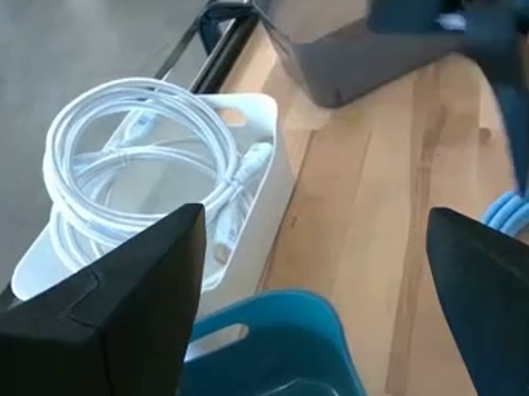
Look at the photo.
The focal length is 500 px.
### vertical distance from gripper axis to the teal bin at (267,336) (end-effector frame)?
I'd say 13.8 centimeters down.

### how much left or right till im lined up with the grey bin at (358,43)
Probably 6.8 centimeters right.

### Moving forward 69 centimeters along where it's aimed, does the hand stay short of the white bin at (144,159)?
Nope

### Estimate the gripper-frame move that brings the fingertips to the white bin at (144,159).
Shift 11.3 centimeters left, 9.6 centimeters down and 27.7 centimeters forward.

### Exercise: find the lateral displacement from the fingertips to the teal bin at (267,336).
1.3 centimeters left, more or less.

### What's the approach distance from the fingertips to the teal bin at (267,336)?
Approx. 12.3 centimeters.

